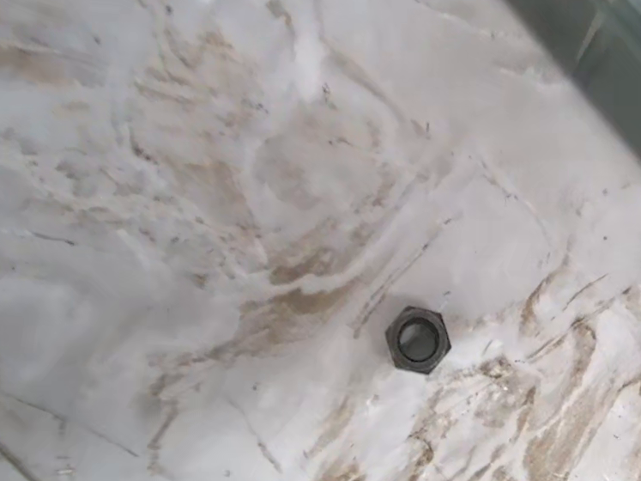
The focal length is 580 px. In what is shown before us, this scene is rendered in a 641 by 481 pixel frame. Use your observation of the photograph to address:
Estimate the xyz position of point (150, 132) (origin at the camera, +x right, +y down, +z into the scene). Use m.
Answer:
(-0.053, -0.031, 0.237)

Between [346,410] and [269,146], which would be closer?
[346,410]

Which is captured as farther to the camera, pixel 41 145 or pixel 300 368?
pixel 41 145

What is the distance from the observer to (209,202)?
0.229 m

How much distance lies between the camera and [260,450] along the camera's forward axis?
207mm

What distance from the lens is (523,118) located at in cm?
22.2

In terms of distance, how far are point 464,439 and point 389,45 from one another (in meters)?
0.138

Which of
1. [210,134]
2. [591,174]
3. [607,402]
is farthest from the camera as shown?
[210,134]

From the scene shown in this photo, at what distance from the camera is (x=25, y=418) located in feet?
0.722

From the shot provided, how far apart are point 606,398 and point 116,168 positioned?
189mm

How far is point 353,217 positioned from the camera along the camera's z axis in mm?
221

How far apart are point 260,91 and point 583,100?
11.9 cm

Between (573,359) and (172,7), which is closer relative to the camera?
(573,359)

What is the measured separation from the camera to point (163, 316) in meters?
0.222

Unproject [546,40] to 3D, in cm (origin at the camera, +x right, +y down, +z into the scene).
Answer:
(8.4, -7.0, 22.1)

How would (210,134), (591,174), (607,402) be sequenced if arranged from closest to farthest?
(607,402) → (591,174) → (210,134)

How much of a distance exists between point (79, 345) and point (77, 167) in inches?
2.21

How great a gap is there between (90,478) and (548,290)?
0.554 feet

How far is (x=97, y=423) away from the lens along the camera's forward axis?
21.7cm

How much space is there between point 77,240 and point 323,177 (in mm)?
83

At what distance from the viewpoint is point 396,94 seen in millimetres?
229

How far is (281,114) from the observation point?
9.16 inches

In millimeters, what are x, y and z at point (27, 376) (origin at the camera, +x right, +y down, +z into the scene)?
(-92, 45, 223)
